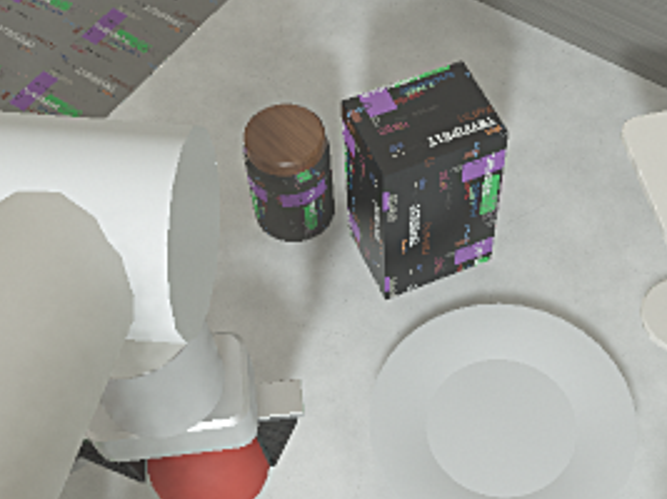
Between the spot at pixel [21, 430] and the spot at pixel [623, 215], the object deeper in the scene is the spot at pixel [623, 215].
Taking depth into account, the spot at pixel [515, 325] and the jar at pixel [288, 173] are 8.2 inches apart.
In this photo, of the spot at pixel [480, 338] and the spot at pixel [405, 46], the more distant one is the spot at pixel [405, 46].
